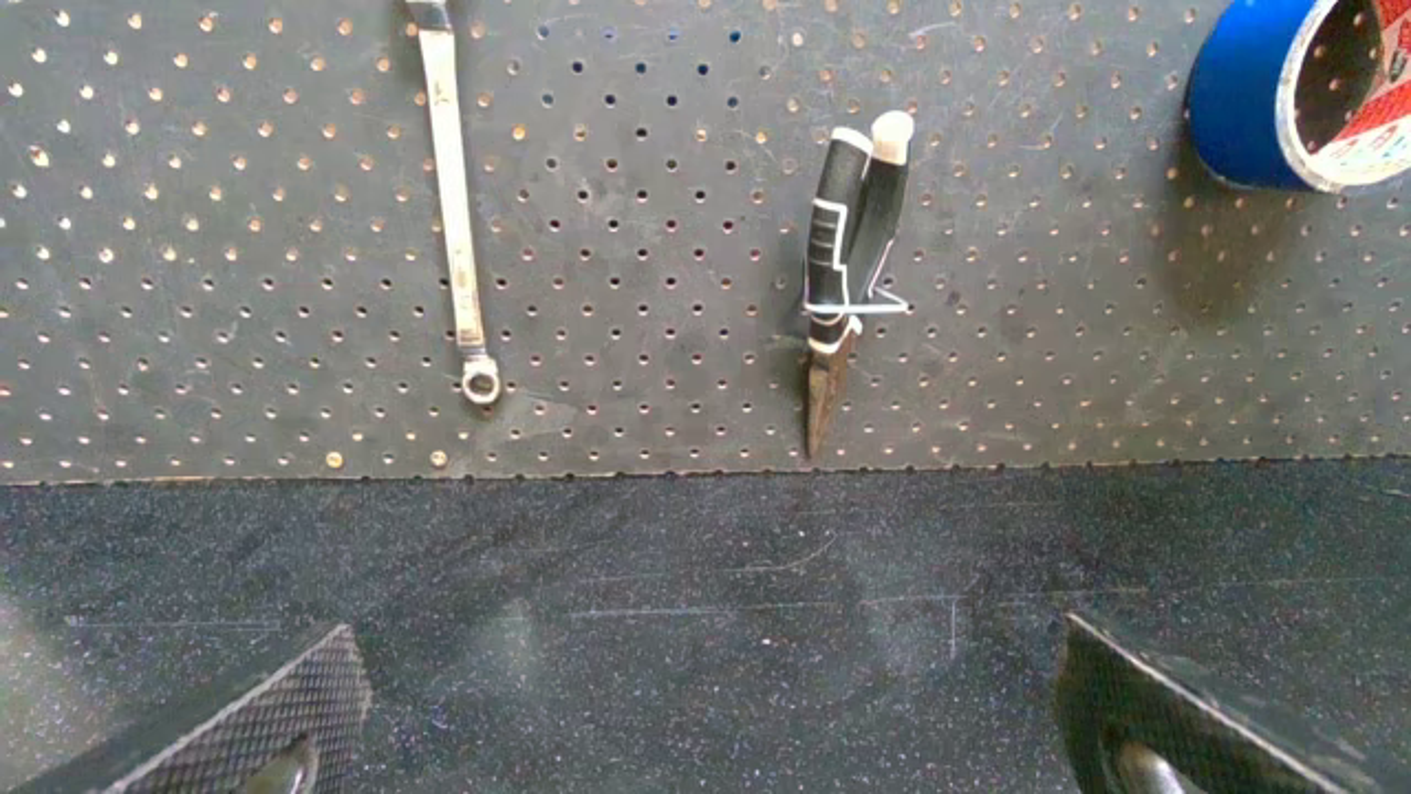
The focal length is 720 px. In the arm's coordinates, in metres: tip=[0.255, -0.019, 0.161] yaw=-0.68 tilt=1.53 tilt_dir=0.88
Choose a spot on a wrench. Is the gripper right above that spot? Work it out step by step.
Wrench: at (453, 201)
Spot straight below the gripper: below the picture
Error right in the picture ≈ -0.118 m
Error up in the picture ≈ 0.238 m
Picture right, in the arm's axes = (cos(yaw), sin(yaw)) = (cos(-0.68), sin(-0.68)) = (0.778, -0.629)
Picture up, in the arm's axes = (-sin(yaw), cos(yaw)) = (0.629, 0.778)
Move = error right · picture right + error up · picture up = -0.118 · (0.778, -0.629) + 0.238 · (0.629, 0.778) = (0.058, 0.259) m
New position = tip + move = (0.255, -0.019) + (0.058, 0.259) = (0.313, 0.240) m
Distance to move = √(0.058² + 0.259²) = 0.265 m
Lined up (within 0.02 m)? 0.265 ≥ 0.02, so no
